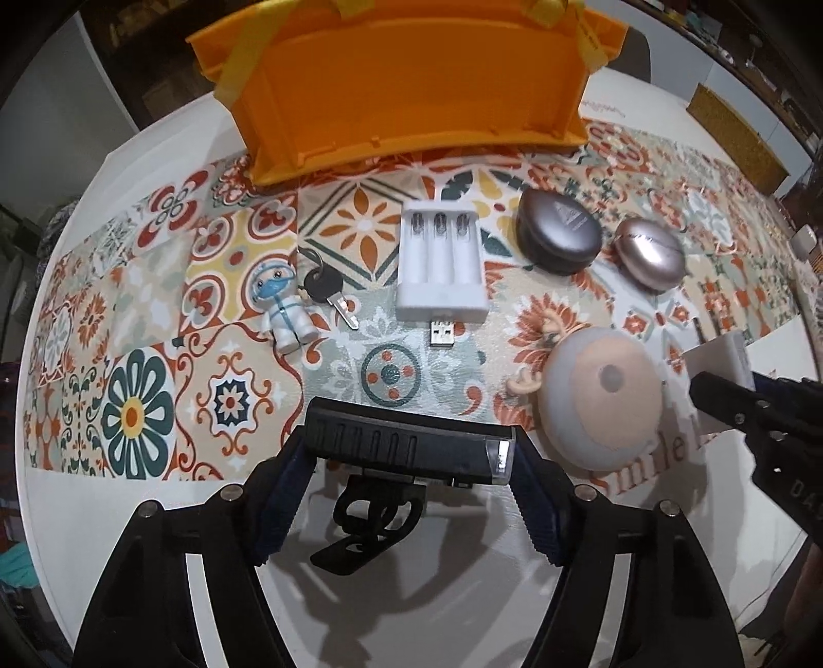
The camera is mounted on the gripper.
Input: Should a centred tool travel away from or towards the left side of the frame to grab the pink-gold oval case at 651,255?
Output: away from
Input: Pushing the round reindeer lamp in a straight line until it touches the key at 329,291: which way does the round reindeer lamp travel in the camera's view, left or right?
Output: left
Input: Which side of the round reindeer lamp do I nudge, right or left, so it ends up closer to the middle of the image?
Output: right
